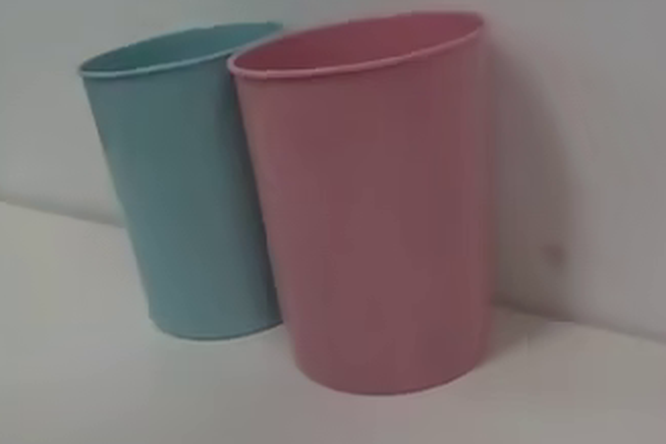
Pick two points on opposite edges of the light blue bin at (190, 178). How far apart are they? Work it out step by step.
True size ≈ 26.3 cm
Opposite edges: (179, 32), (207, 338)
Size in the image = √((207 - 179)² + (338 - 32)²) = 307 px
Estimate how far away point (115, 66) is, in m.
0.660
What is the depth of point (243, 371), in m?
0.606
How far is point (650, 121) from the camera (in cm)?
48.8
